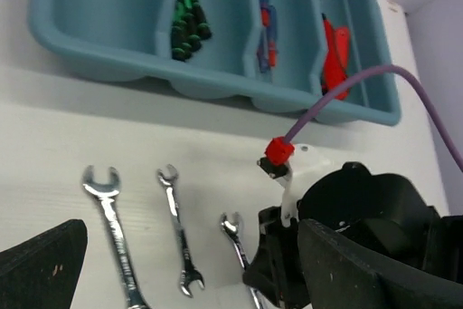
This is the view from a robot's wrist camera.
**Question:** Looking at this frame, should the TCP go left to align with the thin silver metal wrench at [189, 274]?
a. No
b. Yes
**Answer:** b. Yes

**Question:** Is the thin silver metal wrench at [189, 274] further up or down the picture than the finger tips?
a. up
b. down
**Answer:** b. down

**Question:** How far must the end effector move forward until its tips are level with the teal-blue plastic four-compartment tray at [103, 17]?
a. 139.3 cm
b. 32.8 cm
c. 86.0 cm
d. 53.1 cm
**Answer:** b. 32.8 cm

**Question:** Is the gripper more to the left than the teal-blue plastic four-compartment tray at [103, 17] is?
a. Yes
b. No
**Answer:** b. No

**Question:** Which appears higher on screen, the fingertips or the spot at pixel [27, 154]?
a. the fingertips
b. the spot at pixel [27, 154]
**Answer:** b. the spot at pixel [27, 154]

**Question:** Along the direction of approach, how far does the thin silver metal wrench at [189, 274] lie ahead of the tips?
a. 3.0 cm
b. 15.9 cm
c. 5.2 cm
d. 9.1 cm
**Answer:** d. 9.1 cm

